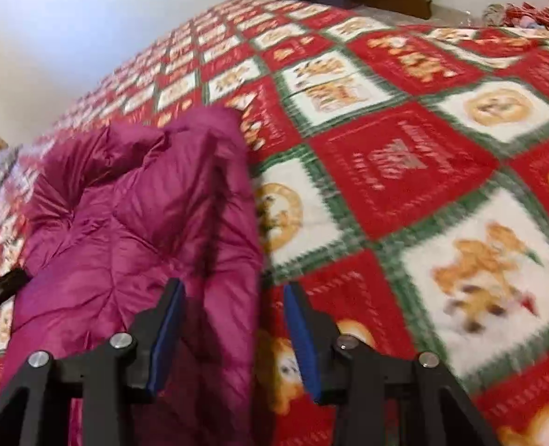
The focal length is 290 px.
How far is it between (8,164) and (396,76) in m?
1.907

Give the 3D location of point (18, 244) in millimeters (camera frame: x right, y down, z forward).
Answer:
(-460, 44, 364)

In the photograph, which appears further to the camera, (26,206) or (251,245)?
(26,206)

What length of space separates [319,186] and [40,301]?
0.191m

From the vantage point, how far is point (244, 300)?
0.136 metres

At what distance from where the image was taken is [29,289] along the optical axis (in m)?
0.145

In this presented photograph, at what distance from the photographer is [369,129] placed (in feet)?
0.617

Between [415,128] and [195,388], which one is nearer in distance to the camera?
[195,388]

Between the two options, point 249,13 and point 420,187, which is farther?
point 249,13

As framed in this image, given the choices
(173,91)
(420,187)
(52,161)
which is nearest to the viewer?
(420,187)

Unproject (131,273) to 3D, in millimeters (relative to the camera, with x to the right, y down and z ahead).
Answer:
(-75, 27, 135)

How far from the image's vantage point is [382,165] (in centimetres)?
16.6

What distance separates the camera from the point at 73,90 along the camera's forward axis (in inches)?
66.89

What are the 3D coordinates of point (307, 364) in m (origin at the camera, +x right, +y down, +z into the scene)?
(0.011, 0.043, 0.080)

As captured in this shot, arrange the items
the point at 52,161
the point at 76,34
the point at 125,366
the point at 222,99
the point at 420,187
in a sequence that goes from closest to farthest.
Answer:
the point at 125,366, the point at 420,187, the point at 52,161, the point at 222,99, the point at 76,34

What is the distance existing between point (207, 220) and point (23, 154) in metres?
1.744

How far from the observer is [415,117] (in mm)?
177

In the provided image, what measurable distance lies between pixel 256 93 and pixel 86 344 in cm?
28.0

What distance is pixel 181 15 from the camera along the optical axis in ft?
5.427

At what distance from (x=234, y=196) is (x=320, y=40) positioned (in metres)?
0.283

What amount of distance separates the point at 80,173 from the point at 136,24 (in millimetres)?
2179

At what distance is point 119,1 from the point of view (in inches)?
54.91

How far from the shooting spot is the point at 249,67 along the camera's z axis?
13.63 inches
